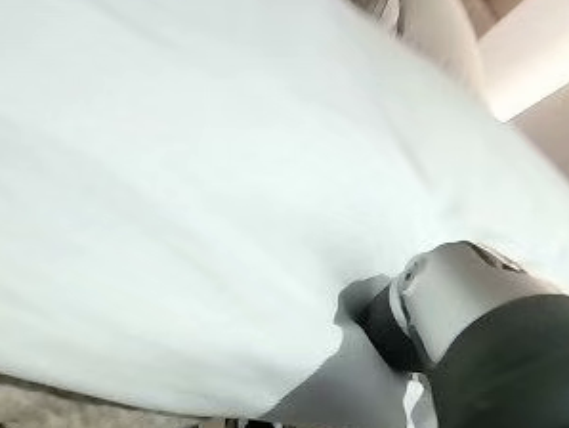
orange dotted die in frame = No
